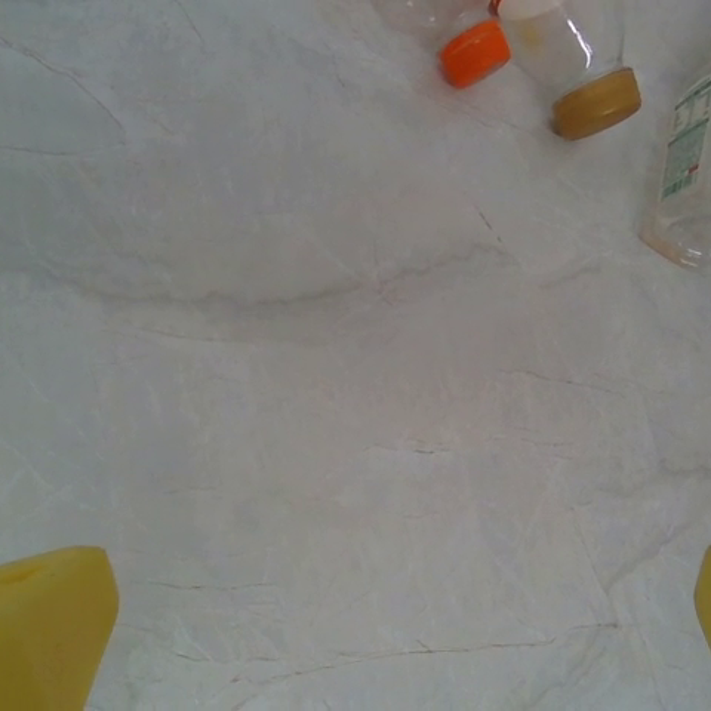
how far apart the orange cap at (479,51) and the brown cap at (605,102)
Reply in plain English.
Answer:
Measured point to point, the orange cap at (479,51) and the brown cap at (605,102) are 65 mm apart.
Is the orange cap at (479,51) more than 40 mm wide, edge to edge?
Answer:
No
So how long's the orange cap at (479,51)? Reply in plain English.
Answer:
The actual length of the orange cap at (479,51) is close to 31 mm.
